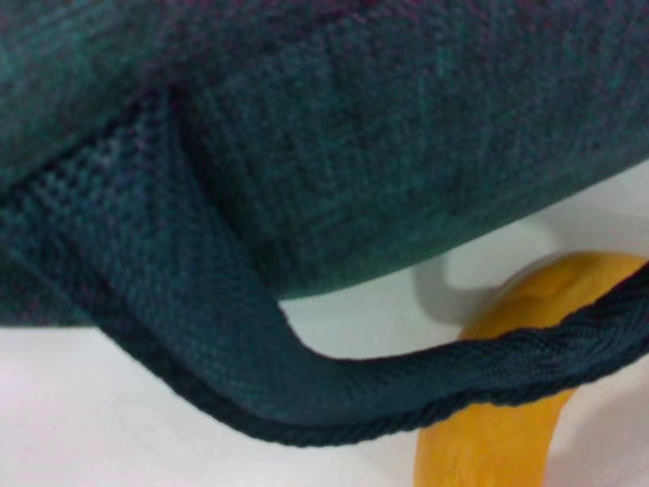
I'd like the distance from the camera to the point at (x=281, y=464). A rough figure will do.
230 millimeters
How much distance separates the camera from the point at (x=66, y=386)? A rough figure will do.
213 millimeters
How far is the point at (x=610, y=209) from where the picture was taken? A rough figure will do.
219 millimeters
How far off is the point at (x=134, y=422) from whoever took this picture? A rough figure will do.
220 millimeters
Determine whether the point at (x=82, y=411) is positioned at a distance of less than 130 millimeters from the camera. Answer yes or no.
No
